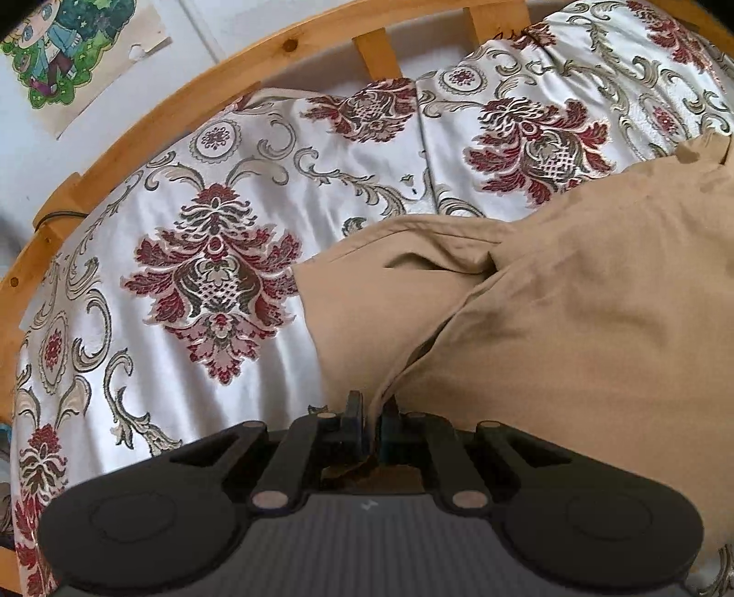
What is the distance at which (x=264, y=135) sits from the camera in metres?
0.350

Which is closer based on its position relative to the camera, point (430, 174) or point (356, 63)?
point (430, 174)

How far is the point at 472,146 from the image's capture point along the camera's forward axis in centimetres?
29.8

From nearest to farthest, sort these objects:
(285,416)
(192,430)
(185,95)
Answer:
1. (192,430)
2. (285,416)
3. (185,95)

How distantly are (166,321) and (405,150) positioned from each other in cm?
28.6

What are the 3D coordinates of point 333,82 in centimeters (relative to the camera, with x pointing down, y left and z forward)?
(-34.3, 5.5, 41.1)

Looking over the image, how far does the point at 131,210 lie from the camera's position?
276 mm

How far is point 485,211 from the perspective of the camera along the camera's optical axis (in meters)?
0.261

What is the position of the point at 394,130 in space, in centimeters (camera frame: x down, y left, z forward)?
(-22.4, -2.8, 36.5)

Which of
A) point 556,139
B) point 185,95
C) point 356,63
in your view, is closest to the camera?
point 556,139

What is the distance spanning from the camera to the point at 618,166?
24.4cm

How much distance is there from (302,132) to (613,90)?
39.1cm

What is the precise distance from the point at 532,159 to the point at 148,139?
1.602 feet

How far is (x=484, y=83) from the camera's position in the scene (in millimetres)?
350

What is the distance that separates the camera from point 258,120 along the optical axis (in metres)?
0.352

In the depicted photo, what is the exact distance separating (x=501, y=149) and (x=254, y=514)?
34.0 cm

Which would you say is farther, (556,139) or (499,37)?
(499,37)

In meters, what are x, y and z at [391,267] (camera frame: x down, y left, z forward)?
(-0.034, -0.014, 0.230)

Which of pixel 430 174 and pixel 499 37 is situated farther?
pixel 499 37

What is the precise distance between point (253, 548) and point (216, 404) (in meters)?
0.190

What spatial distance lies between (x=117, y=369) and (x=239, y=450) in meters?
0.203

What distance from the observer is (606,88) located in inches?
10.29

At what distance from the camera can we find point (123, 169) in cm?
36.8
